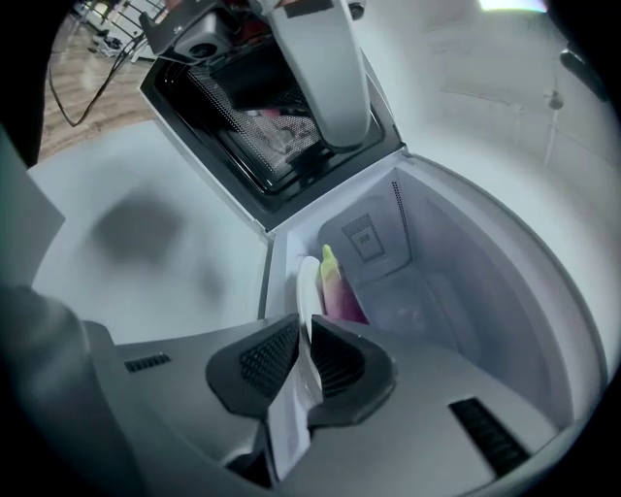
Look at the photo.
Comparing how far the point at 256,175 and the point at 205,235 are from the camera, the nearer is the point at 205,235.
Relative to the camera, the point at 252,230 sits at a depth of 9.4 inches.
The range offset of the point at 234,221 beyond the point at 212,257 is 2.3 inches.
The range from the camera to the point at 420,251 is 9.3 inches.
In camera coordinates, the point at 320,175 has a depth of 7.4 inches.
